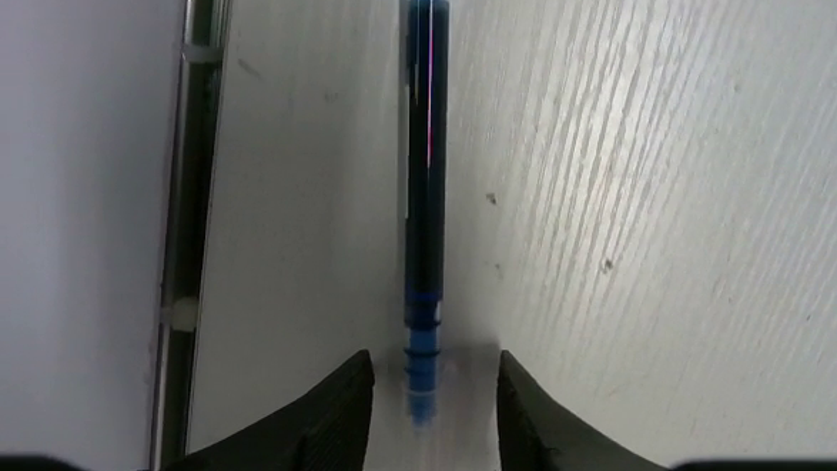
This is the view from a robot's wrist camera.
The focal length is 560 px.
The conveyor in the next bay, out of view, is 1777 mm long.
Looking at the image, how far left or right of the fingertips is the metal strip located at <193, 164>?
57 mm to the left.

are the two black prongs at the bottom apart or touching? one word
Apart

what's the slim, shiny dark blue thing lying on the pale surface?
It looks like a pen or marker.

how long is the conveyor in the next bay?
1777 mm

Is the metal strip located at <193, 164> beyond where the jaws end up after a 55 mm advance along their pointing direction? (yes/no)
No.

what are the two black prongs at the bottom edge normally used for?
gripping and picking things up

